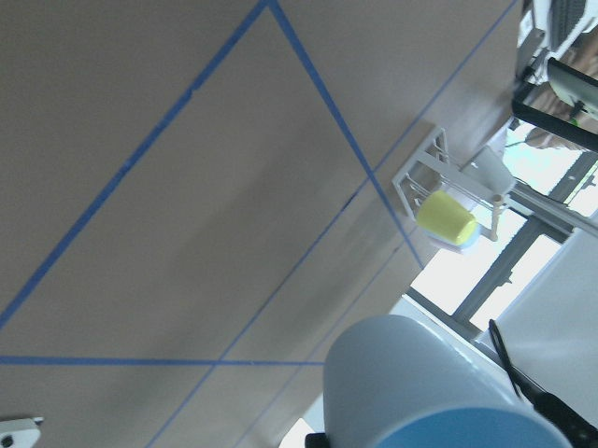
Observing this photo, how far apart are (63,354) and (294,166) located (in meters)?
0.301

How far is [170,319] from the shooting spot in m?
0.497

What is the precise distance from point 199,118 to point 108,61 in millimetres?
88

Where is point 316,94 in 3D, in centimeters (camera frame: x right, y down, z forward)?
(1.7, -13.5, 44.5)

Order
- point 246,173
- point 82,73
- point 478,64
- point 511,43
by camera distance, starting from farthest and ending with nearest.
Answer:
point 511,43 > point 478,64 > point 246,173 > point 82,73

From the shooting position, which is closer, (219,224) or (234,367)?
(219,224)

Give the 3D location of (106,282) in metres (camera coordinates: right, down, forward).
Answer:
(-0.180, 0.052, 0.403)

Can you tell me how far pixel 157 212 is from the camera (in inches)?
15.56

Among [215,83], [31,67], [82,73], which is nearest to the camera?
[31,67]

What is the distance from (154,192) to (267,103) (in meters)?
0.133

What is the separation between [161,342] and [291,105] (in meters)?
0.310

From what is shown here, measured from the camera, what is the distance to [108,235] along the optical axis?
375 millimetres

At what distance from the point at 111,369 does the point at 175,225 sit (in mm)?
195

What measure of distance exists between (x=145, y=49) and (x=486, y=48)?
0.501 metres

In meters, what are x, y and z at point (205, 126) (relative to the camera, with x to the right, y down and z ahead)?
(-0.082, -0.087, 0.379)

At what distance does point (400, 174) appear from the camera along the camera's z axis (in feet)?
2.208

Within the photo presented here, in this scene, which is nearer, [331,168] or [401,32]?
[401,32]

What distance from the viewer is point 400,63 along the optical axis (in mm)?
508

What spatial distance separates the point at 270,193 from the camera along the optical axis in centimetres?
48.0

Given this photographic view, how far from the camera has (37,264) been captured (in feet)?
1.133

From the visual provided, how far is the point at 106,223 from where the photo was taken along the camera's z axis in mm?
366

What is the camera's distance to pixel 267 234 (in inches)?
20.43

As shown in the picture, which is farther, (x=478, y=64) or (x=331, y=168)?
(x=478, y=64)
